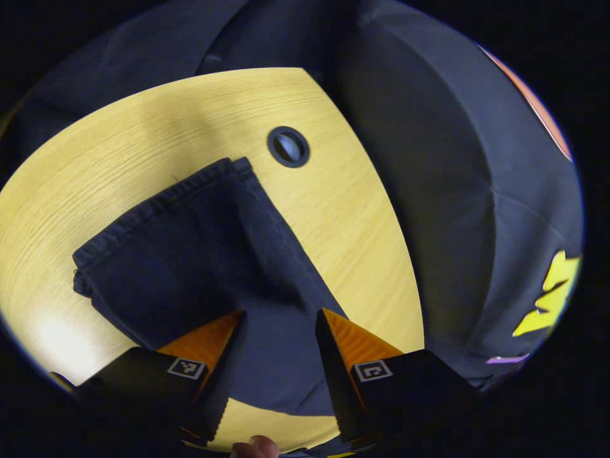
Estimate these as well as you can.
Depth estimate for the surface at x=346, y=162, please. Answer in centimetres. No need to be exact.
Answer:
26 centimetres
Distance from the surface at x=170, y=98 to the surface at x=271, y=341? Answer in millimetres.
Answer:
280 millimetres
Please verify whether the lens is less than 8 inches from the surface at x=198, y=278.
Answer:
yes
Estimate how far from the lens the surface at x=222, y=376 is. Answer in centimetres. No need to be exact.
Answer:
7 centimetres
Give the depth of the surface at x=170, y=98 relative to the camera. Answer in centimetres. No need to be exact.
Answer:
12 centimetres
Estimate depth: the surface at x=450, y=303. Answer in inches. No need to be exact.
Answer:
15 inches
